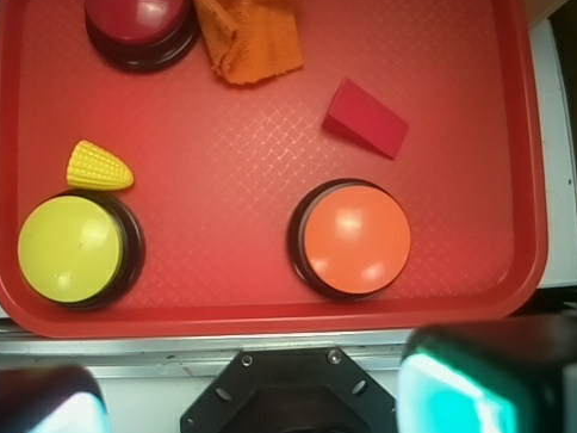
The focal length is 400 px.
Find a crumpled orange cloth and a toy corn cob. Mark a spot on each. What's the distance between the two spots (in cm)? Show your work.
Crumpled orange cloth: at (247, 12), depth ≈ 28.9 cm
Toy corn cob: at (98, 168), depth ≈ 27.7 cm
Gap across the image ≈ 16.0 cm
Depth gap = 28.9 - 27.7 = 1.2 cm
Total distance = √(gap across the image² + depth gap²) = √(16.0² + 1.2²) = 16.0 cm
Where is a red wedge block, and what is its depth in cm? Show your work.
Pixel: (366, 117)
Edges: (355, 144), (377, 101)
Apparent size = √((377 - 355)² + (144 - 101)²) = 48 px
True size ≈ 3.5 cm
Distance = focal length · true size / apparent size = 400 · 3.5 / 48 = 29.2 cm
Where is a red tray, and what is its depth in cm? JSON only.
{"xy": [254, 302], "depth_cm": 29.8}
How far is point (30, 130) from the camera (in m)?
0.296
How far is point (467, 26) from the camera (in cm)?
30.9
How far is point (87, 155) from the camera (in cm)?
27.3
